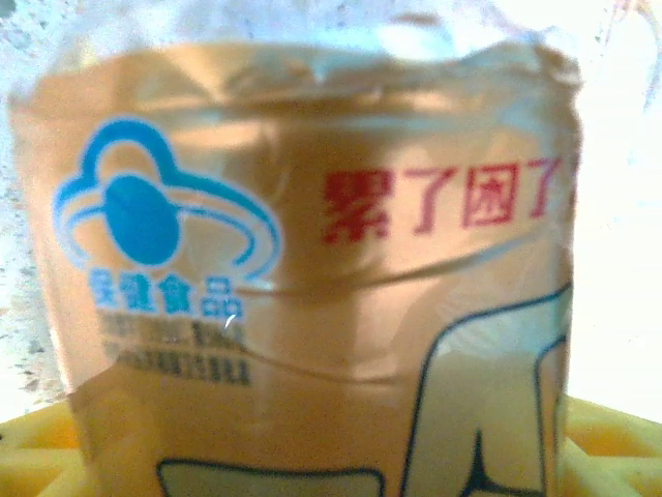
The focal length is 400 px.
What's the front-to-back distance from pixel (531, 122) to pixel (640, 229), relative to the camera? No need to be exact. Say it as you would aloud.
four centimetres
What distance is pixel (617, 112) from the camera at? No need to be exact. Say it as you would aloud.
seventeen centimetres
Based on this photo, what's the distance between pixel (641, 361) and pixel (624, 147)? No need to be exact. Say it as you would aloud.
eleven centimetres
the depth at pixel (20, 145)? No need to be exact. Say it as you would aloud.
eight centimetres
